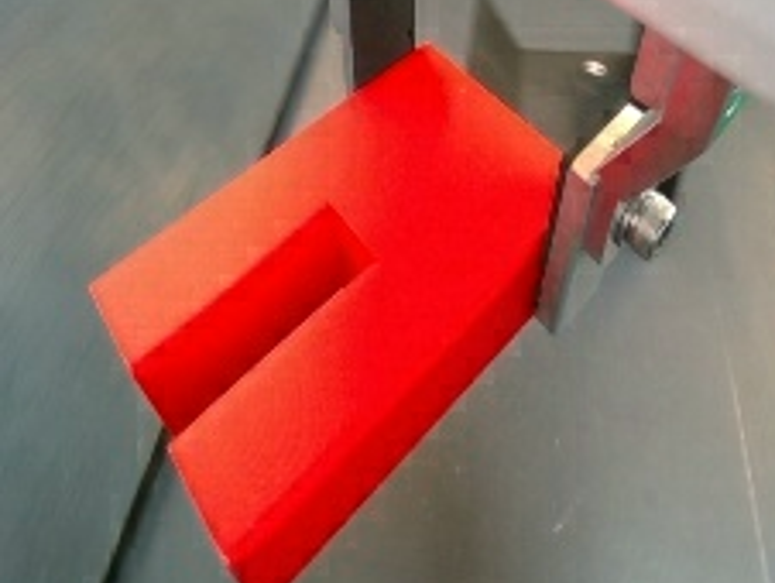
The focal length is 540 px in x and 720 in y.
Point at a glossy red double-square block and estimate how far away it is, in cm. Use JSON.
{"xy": [300, 330], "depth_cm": 11.9}
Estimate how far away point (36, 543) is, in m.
0.195
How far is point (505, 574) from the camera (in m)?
0.206
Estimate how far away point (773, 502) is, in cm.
21.1
